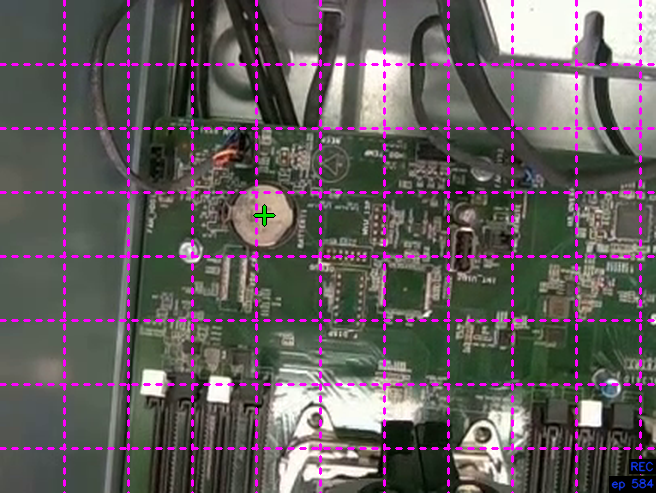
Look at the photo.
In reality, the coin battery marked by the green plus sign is twenty-two millimetres wide.
